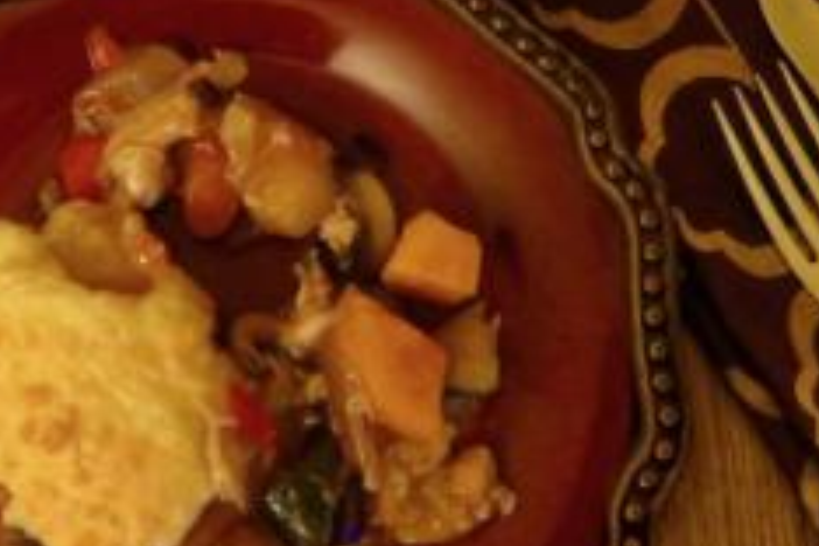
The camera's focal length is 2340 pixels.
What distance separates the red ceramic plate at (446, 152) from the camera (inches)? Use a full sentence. From where the picture was taken, the red ceramic plate at (446, 152) is about 23 in away.
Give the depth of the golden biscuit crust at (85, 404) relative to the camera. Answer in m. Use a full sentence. The estimated depth of the golden biscuit crust at (85, 404) from the camera is 0.55 m.
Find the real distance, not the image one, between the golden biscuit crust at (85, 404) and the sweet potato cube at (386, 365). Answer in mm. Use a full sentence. The Euclidean distance from the golden biscuit crust at (85, 404) to the sweet potato cube at (386, 365) measures 71 mm.
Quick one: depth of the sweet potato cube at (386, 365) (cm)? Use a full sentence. The z-distance from the camera to the sweet potato cube at (386, 365) is 55 cm.
